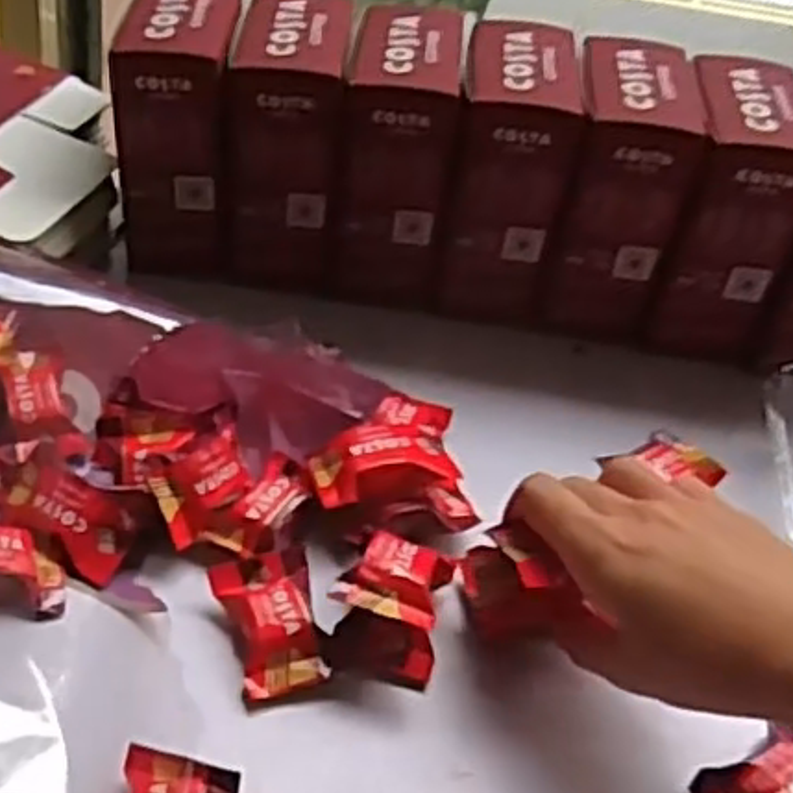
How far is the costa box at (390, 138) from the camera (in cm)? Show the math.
Endpoints: (413, 5), (380, 304)
Actual span: about 15.5 cm
Span in the image = sqrt((413 - 380)^2 + (304 - 5)^2) = 301 px
Focal length: about 1110 px
Depth = focal length * actual span / span in the image = 1110 * 15.5 / 301 = 57.2 cm
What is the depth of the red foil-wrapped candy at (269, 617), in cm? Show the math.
Endpoints: (253, 558), (292, 699)
Actual span: about 5.6 cm
Span in the image = sqrt((292 - 253)^2 + (699 - 558)^2) = 146 px
Depth = focal length * actual span / span in the image = 1110 * 5.6 / 146 = 42.6 cm
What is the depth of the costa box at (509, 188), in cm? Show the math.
Endpoints: (534, 21), (495, 322)
Actual span: about 15.6 cm
Span in the image = sqrt((534 - 495)^2 + (322 - 21)^2) = 304 px
Depth = focal length * actual span / span in the image = 1110 * 15.6 / 304 = 57.0 cm
